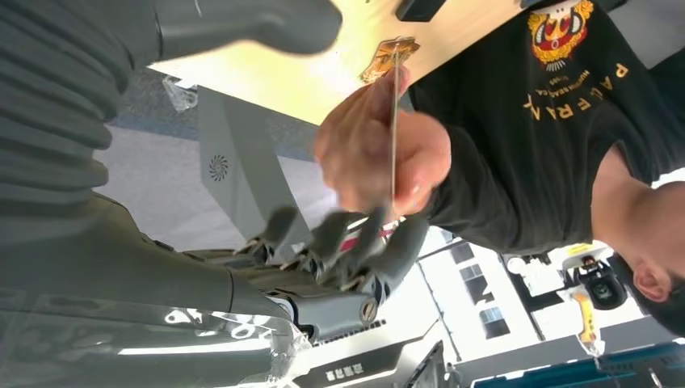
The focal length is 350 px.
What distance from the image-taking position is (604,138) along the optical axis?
426 millimetres

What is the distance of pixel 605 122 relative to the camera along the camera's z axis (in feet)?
1.40

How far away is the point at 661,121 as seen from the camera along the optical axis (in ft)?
1.38

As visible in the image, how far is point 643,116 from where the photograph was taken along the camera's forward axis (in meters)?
0.42

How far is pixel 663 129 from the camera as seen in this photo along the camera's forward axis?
421 millimetres
